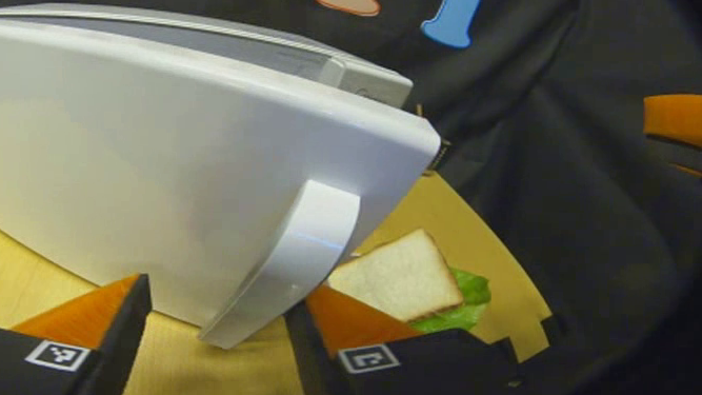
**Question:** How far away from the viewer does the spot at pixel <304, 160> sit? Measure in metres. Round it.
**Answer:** 0.11 metres

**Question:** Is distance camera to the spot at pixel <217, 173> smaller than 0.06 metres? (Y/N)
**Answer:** N

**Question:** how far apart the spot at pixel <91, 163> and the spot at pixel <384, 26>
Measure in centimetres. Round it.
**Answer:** 72 centimetres

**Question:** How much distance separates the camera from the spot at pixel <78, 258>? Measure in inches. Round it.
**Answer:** 7 inches

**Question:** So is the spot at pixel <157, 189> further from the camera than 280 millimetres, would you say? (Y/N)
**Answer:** N

